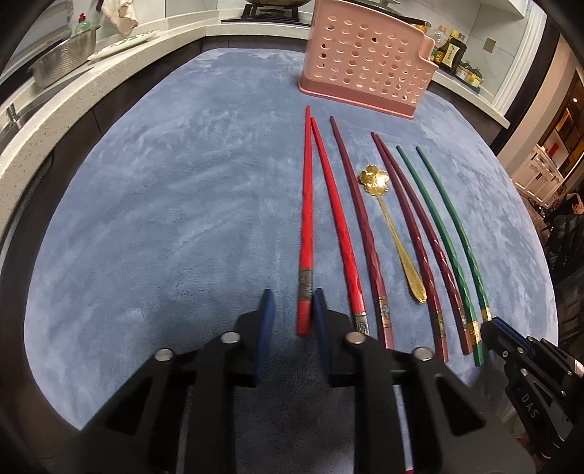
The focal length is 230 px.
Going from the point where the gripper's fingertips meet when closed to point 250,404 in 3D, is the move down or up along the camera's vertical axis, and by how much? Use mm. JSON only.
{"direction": "down", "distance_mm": 54}

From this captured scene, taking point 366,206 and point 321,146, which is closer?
point 366,206

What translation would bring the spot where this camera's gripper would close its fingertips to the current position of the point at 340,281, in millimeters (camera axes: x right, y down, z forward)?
(30, -7, 5)

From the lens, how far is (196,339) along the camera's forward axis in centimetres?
10.6

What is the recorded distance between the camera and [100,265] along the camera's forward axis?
0.371 ft

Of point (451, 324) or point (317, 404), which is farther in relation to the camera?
point (451, 324)

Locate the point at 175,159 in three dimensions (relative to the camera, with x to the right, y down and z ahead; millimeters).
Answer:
(-103, -68, 169)

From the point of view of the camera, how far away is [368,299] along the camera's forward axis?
0.432 feet

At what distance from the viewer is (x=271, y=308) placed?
11.0cm

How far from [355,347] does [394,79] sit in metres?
0.32

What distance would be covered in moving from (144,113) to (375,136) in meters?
0.28

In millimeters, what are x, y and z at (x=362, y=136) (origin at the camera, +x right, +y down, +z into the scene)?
(78, -111, 223)

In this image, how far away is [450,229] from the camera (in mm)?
175

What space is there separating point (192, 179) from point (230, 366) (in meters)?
0.14

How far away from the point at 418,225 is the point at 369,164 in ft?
0.24

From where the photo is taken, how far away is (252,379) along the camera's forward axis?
6.3 cm

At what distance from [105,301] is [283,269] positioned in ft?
0.40

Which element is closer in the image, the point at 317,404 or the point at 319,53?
the point at 317,404

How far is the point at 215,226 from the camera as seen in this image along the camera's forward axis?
5.58 inches

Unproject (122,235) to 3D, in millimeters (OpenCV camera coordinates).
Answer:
(-122, -1, 127)

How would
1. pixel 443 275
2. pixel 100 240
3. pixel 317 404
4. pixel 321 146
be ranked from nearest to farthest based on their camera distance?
pixel 317 404 → pixel 100 240 → pixel 443 275 → pixel 321 146

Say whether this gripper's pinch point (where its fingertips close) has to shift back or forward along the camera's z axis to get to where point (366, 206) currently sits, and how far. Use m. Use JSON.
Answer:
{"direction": "forward", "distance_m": 0.039}

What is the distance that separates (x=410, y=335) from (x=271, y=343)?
89 millimetres

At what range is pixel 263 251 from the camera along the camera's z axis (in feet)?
0.45

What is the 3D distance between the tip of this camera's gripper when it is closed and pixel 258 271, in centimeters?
2.4

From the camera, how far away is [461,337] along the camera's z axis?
0.12 metres

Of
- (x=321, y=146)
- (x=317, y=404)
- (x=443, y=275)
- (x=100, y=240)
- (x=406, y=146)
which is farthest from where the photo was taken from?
(x=406, y=146)
